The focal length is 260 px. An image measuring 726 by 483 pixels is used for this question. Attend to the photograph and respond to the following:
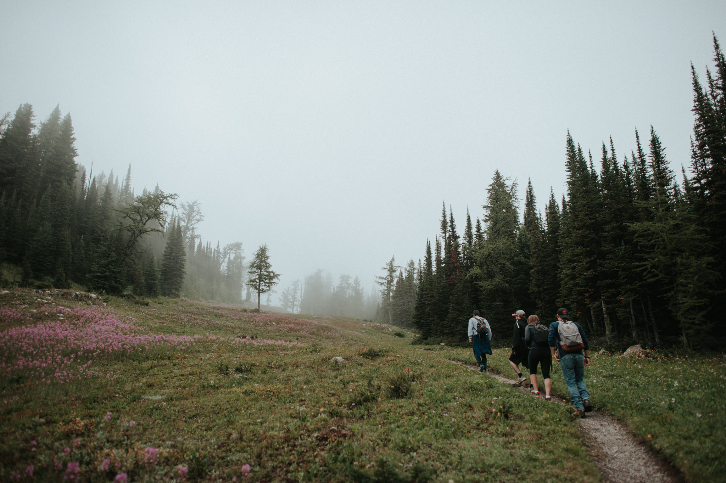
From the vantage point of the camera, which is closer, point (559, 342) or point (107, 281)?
point (559, 342)

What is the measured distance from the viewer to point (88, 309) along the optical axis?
19750 mm

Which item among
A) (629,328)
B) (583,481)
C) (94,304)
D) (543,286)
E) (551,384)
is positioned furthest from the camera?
(543,286)

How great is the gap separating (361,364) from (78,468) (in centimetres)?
1182

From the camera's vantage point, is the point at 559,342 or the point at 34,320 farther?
the point at 34,320

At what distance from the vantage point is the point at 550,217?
39.0 meters

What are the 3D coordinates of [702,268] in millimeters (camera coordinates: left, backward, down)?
(-23334, -17859, 1875)

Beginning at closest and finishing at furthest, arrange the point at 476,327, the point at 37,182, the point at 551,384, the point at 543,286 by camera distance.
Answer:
the point at 551,384 < the point at 476,327 < the point at 543,286 < the point at 37,182

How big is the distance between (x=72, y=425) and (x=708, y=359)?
2813cm

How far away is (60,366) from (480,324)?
18.1 metres

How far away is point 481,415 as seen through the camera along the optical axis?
7660 mm

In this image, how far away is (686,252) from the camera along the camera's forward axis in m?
18.4

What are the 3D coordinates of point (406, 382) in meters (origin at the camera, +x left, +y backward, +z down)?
(-1.81, -10.73, 5.82)

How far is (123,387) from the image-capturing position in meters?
9.80

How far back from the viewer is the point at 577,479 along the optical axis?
4.71m

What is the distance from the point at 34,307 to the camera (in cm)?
1664

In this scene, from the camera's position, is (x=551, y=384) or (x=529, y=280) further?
(x=529, y=280)

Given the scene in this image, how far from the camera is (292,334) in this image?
30375 mm

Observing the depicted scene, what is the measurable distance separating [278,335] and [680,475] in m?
28.5

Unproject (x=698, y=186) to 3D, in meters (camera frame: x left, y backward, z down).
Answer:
(-27.50, -21.31, -4.47)

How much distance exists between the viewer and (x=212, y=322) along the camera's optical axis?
2855 centimetres

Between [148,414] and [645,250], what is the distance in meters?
33.0

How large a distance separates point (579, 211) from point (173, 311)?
48964 mm
